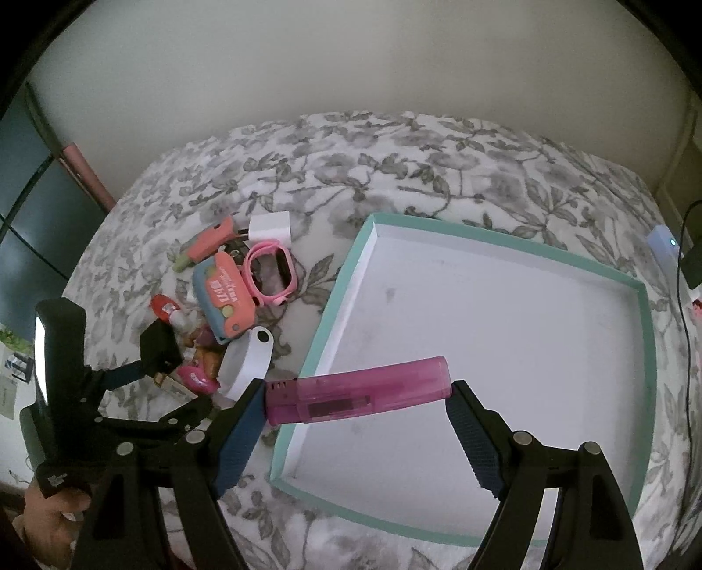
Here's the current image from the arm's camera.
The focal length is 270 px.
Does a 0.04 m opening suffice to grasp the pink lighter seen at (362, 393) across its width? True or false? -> True.
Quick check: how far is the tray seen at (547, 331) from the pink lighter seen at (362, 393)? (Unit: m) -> 0.173
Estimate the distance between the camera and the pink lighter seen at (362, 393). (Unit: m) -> 0.106
